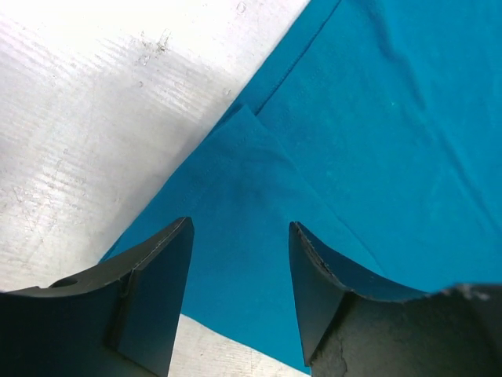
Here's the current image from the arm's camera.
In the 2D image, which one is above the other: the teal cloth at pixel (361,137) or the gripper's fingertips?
the teal cloth at pixel (361,137)
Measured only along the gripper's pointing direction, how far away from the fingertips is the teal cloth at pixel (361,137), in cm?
8.6 cm
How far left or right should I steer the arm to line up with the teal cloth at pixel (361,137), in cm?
8.3 cm to the right
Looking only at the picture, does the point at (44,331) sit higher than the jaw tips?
no
